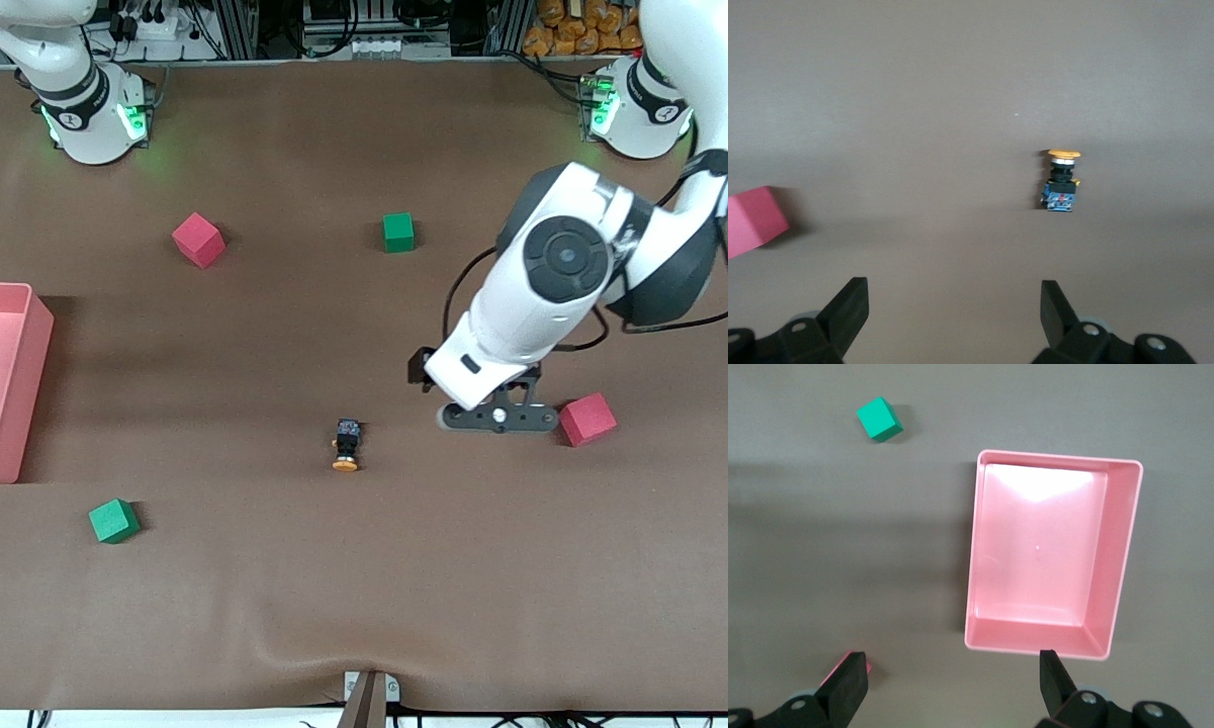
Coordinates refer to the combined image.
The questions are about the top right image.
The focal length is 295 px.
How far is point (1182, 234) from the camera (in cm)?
43.6
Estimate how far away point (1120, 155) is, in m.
0.403
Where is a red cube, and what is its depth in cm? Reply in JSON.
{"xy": [755, 221], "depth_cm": 30.8}
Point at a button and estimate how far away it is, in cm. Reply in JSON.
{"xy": [1060, 180], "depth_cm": 37.2}
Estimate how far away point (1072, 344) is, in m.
0.096
